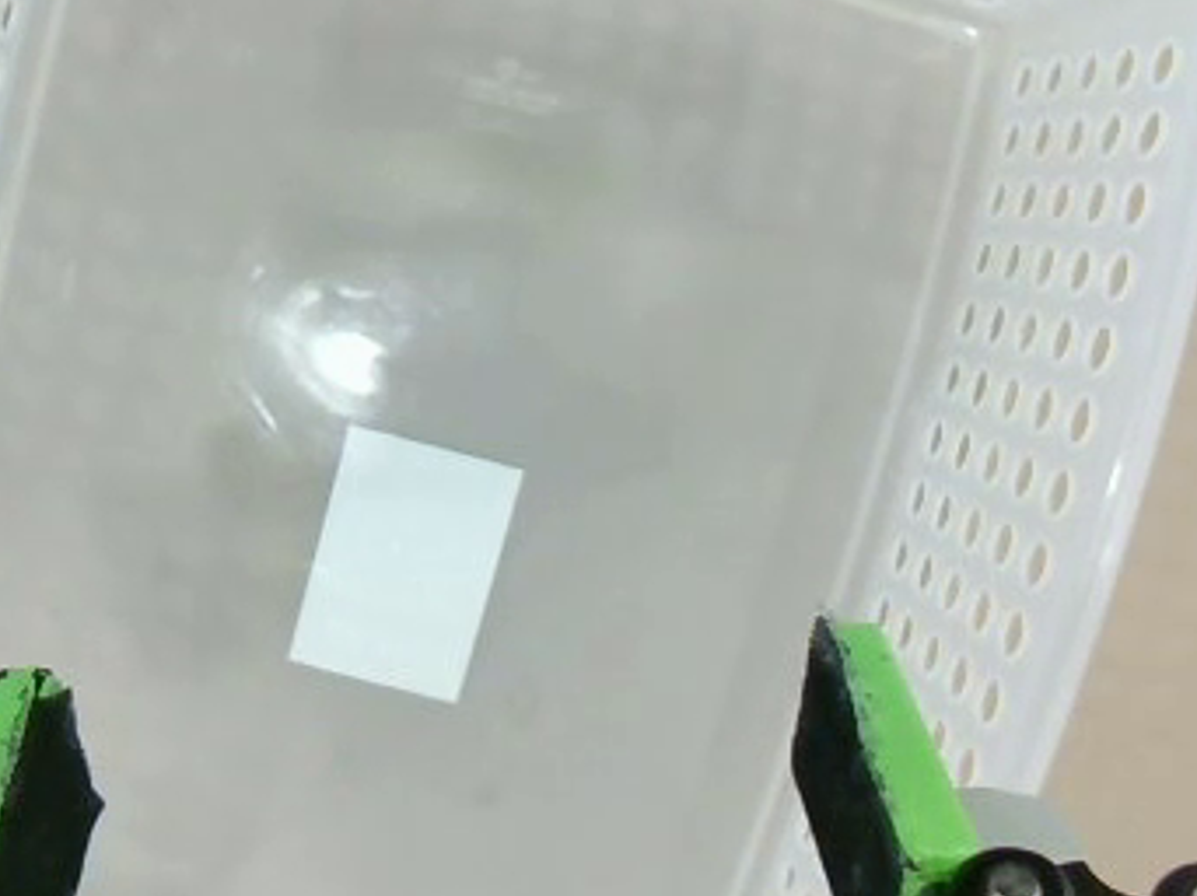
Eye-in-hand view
What's the physical length of the white label?
Options: 104 mm | 51 mm
51 mm
Does the width of the white label exceed 20 mm?
Options: Yes | No
Yes
